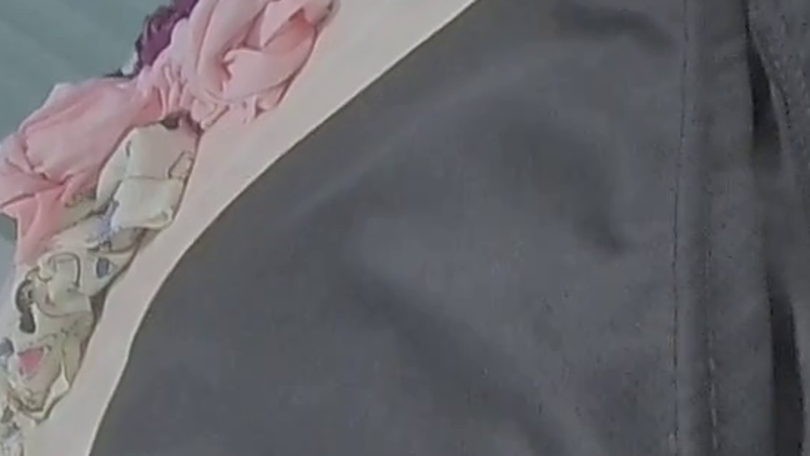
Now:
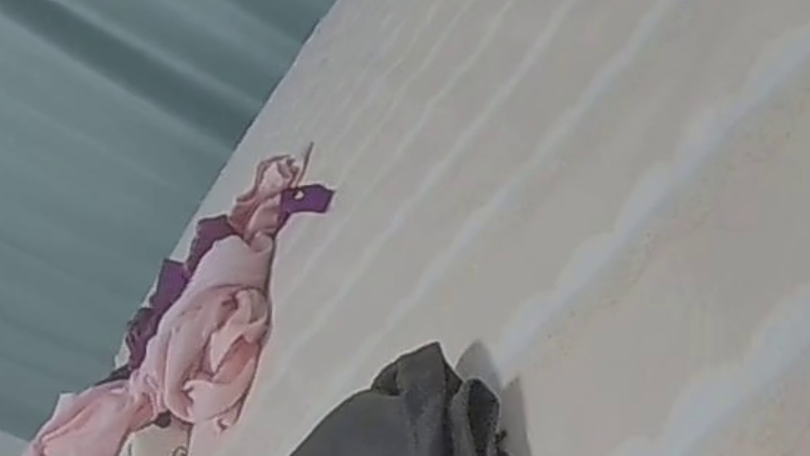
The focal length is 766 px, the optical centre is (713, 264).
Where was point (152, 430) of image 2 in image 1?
[158, 130]
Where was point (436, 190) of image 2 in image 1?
out of view
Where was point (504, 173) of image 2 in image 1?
out of view
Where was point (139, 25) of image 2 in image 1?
out of view
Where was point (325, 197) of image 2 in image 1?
out of view
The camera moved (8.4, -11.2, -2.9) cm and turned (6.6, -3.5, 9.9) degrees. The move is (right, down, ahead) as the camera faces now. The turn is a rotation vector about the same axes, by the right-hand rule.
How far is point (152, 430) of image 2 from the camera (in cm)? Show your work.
Same point in image 1: (158, 130)
Lens distortion: too large to triangulate
Depth ≈ 55.9 cm
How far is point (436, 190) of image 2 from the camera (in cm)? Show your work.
Same point in image 1: out of view, so can't triangulate
Depth ≈ 36.0 cm
